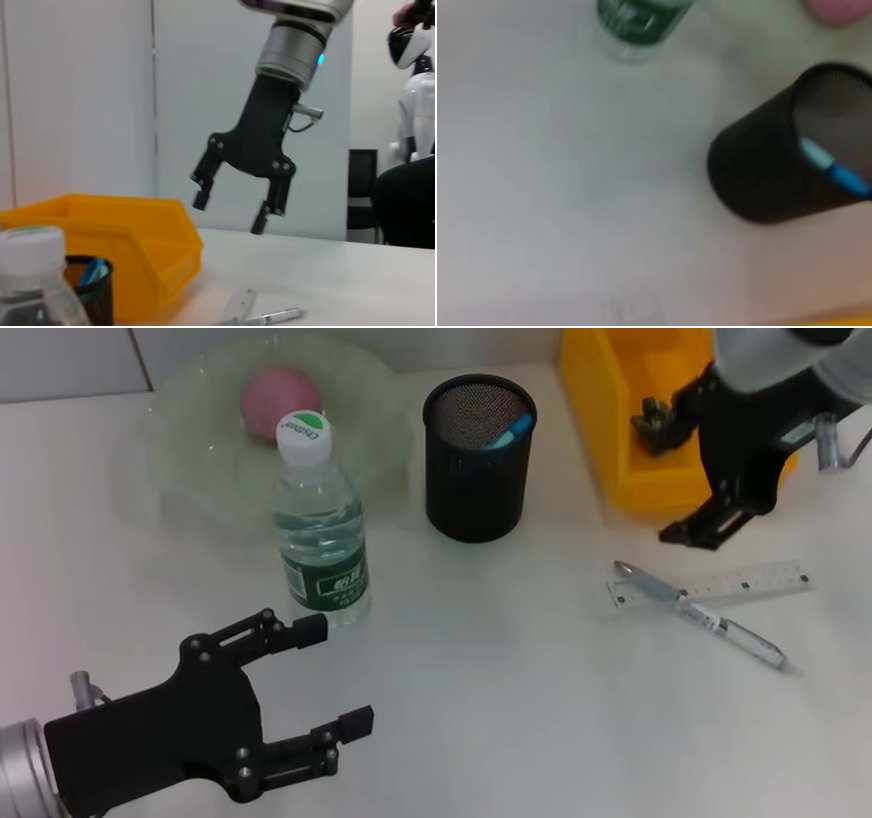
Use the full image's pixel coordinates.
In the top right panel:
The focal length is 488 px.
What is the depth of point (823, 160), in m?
0.263
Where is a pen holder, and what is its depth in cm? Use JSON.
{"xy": [783, 157], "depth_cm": 26.7}
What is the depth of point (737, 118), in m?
0.377
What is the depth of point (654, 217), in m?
0.331
